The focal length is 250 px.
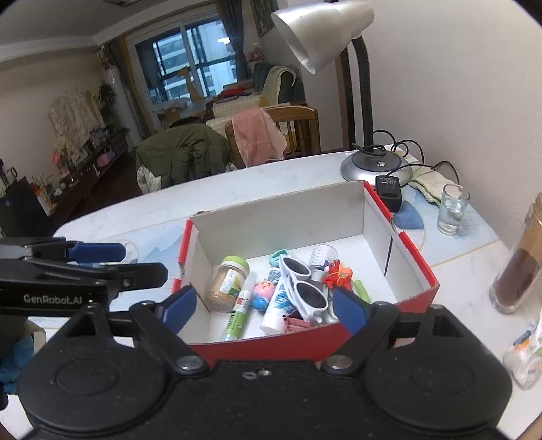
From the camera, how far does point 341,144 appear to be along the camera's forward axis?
7.341ft

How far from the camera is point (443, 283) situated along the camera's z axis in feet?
1.02

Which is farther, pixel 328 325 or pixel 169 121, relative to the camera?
pixel 169 121

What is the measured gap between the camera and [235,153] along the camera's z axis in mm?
1228

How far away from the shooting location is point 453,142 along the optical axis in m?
0.49

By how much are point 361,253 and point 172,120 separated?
11.454ft

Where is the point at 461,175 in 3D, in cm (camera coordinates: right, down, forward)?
(49.7, -14.3, 49.2)

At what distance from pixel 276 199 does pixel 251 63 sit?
4.74 m

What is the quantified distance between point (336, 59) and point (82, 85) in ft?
13.12

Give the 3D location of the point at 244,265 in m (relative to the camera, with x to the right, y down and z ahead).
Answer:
(-0.034, 0.051, 0.382)

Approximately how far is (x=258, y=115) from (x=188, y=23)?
4220 mm

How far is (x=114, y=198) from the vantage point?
282.4 centimetres

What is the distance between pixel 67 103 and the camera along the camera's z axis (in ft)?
8.35

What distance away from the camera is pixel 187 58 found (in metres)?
3.80

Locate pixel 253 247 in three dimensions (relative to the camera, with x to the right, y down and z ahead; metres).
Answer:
(-0.021, 0.027, 0.426)

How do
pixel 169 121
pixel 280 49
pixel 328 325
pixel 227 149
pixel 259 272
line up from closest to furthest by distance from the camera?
pixel 328 325
pixel 259 272
pixel 227 149
pixel 280 49
pixel 169 121

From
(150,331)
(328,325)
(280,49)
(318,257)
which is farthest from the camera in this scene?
(280,49)

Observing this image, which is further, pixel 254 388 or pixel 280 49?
pixel 280 49

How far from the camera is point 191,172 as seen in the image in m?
1.41

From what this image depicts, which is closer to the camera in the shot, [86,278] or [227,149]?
[86,278]

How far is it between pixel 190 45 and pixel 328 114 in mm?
3536

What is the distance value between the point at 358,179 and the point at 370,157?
8.7cm

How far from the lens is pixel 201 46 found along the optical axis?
3691 millimetres
